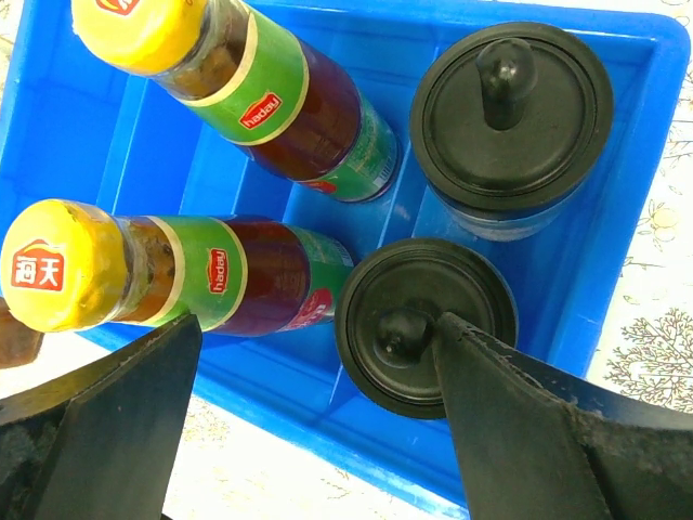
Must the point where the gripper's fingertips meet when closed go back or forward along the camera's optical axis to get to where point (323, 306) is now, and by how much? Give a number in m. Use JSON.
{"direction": "forward", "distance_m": 0.076}

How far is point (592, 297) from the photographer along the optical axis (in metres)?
0.171

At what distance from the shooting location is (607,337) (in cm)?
24.3

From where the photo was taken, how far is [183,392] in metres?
0.128

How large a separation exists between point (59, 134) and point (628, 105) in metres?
0.330

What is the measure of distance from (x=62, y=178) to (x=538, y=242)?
0.314 m

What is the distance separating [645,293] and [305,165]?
7.09 inches

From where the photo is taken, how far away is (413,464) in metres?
0.197

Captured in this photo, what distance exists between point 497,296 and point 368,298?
41 millimetres

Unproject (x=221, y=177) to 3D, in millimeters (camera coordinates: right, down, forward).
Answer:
(-86, -57, 316)

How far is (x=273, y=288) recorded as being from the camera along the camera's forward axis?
0.580 ft

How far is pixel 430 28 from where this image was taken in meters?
0.197

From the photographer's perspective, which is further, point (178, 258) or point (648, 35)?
point (648, 35)

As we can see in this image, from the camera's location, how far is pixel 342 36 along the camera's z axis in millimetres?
227

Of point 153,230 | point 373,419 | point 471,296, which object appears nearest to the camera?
point 153,230

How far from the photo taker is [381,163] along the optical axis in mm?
238

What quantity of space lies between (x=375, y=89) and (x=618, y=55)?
0.431 ft

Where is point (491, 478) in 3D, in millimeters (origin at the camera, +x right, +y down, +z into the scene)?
(31, 47, 102)

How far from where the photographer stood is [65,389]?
82mm

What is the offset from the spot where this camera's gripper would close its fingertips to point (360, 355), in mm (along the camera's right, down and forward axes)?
(15, 12, 8)

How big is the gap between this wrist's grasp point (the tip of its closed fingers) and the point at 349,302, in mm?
18

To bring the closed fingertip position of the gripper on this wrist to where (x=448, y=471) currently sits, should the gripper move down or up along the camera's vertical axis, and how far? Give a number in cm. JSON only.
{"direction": "down", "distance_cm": 6.9}

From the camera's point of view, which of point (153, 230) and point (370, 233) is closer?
point (153, 230)

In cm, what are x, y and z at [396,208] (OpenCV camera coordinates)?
(2.7, -2.8, 26.1)

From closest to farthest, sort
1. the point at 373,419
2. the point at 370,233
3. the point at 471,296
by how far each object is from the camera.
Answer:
the point at 471,296, the point at 373,419, the point at 370,233

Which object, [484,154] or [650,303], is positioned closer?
[484,154]

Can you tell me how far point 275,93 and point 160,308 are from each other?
0.074 m
